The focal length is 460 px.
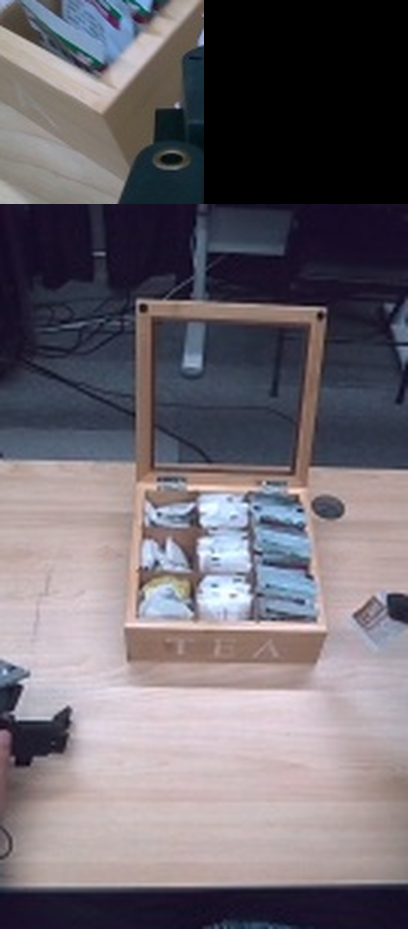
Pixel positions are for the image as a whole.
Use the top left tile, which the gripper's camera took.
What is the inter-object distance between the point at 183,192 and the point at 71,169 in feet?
0.63

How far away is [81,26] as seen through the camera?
0.23m

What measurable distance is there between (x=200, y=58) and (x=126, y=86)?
0.07 meters

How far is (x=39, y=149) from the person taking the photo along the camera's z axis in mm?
267

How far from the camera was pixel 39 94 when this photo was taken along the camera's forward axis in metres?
0.22

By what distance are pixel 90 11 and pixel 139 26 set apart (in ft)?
0.13

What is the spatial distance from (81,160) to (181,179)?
7.48 inches

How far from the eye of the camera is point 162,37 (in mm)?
191

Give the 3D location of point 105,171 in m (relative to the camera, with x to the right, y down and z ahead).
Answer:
(0.003, 0.035, 0.248)

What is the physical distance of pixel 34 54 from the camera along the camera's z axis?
203mm

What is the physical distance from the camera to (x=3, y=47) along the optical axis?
8.32 inches

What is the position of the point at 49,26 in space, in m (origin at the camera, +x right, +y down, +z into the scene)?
(-0.021, -0.032, 0.199)

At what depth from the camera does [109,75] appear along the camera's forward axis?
186 mm

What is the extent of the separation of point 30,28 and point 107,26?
1.77 inches

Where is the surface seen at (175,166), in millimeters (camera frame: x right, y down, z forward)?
(12, 10, 72)

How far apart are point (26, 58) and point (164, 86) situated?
61 mm

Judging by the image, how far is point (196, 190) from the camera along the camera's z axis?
65mm

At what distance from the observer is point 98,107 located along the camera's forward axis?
0.588 ft
